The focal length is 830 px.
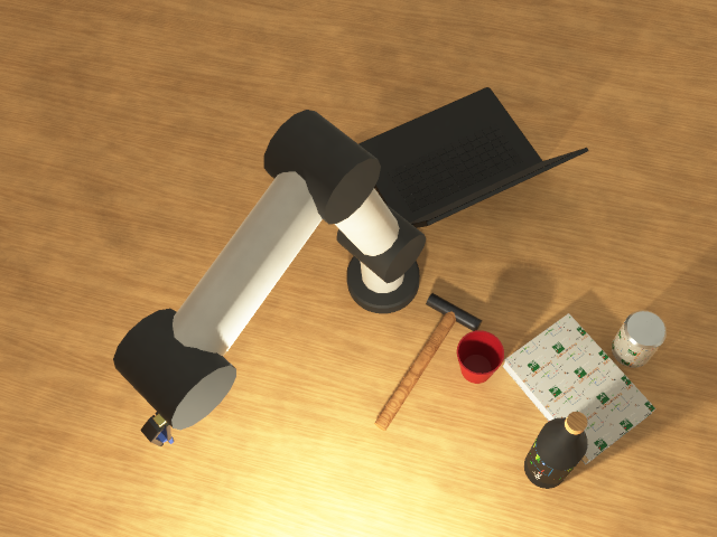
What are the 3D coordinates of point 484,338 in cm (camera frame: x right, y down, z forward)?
(23.1, 12.8, 152.4)

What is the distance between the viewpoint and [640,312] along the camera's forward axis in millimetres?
1486

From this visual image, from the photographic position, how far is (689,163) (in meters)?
1.744

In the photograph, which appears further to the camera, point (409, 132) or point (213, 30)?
point (213, 30)

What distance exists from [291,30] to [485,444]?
106.2cm

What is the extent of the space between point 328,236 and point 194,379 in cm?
71.7

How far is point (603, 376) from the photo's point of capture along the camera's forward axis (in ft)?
4.971

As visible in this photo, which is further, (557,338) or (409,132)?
(409,132)

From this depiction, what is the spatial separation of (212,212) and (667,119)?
997 millimetres

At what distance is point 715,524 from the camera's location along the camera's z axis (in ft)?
4.683

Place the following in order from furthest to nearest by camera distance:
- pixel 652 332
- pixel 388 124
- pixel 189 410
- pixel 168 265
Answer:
1. pixel 388 124
2. pixel 168 265
3. pixel 652 332
4. pixel 189 410

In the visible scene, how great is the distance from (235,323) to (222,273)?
68 mm

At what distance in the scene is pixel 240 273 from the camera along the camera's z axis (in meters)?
1.080

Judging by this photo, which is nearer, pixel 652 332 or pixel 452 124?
pixel 652 332

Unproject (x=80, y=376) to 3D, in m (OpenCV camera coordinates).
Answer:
(-0.537, 0.208, 1.602)

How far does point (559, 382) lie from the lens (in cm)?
151.5

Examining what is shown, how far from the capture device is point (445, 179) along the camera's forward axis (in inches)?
68.60

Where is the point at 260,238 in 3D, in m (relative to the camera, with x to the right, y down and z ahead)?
(-0.128, -0.039, 1.087)

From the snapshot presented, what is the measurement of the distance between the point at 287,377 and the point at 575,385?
534 millimetres

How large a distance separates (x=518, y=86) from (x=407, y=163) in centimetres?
32.5

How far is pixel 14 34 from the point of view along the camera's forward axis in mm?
1993

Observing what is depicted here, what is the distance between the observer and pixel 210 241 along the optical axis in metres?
1.719

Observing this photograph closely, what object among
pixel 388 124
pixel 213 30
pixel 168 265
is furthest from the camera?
pixel 213 30
